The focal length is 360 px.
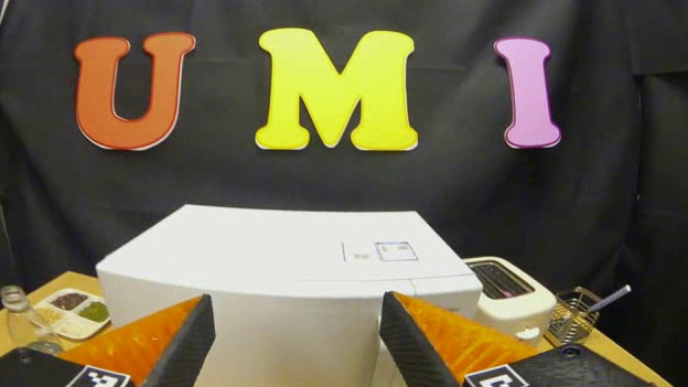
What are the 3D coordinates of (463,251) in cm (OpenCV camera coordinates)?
(27.7, 15.8, 77.5)

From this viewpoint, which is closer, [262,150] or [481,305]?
[481,305]

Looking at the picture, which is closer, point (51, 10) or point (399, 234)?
point (399, 234)

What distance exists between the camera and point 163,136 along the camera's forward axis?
2.119 feet

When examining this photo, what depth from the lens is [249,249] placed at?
361mm

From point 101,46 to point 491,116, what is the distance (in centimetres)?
87.7

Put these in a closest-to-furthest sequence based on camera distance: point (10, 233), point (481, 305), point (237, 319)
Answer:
point (237, 319)
point (481, 305)
point (10, 233)

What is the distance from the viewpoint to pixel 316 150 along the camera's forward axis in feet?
2.338

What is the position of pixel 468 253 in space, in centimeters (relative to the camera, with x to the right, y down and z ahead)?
(28.8, 16.3, 77.6)

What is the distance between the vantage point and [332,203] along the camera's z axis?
735 mm

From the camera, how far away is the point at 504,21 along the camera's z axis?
2.240 ft

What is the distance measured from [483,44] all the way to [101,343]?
2.770 feet

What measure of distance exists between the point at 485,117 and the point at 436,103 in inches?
4.69

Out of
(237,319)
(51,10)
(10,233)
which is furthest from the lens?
(10,233)

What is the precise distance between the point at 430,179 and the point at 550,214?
33.0cm

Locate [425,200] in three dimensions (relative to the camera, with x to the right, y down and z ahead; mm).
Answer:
(173, 19, 739)

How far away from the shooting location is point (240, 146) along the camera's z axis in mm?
685

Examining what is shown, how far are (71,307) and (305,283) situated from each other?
1.627ft

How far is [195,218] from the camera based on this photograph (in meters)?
0.445

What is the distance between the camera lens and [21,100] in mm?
524

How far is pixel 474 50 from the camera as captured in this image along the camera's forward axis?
691mm

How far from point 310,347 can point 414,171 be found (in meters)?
0.506

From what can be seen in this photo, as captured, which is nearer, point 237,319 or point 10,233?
point 237,319
